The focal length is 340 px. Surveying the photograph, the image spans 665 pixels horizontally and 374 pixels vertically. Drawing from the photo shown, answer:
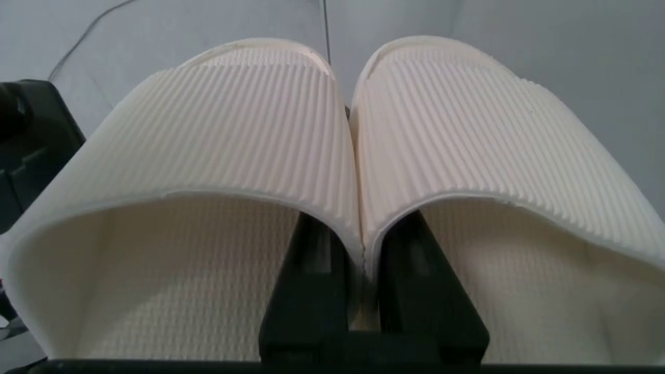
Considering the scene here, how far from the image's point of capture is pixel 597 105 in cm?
39.9

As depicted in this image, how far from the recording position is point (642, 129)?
0.390 m

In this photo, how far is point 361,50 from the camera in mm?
532

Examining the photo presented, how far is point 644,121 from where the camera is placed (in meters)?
0.390

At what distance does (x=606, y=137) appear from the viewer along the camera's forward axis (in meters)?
0.399
